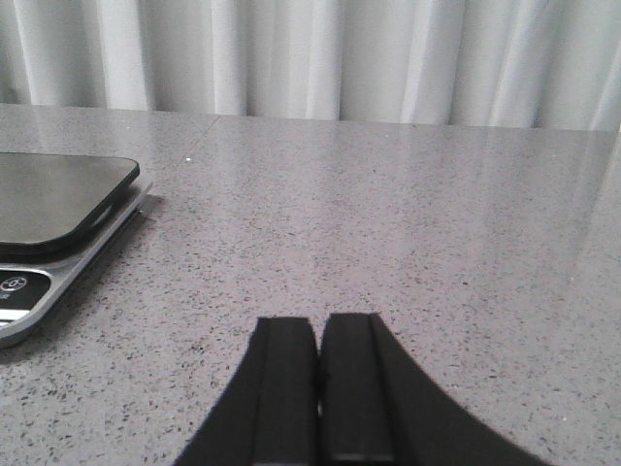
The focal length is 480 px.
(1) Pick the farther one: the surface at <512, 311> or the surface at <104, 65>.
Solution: the surface at <104, 65>
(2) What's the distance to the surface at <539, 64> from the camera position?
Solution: 64.6 cm
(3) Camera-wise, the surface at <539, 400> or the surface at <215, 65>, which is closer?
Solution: the surface at <539, 400>
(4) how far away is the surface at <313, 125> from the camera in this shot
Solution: 65.2 cm
